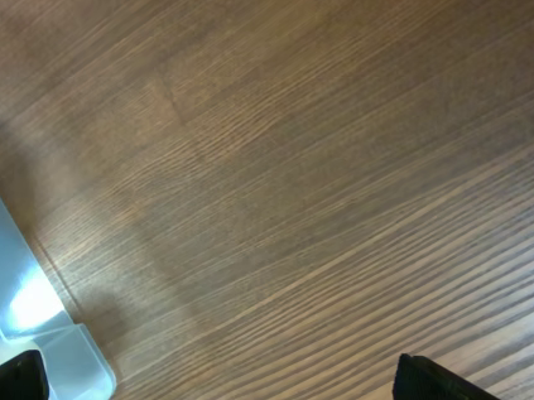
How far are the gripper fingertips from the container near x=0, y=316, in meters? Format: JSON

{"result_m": 0.260}

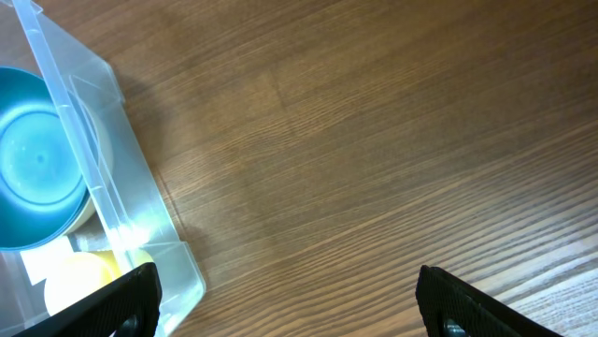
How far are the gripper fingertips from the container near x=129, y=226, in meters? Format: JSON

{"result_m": 0.230}

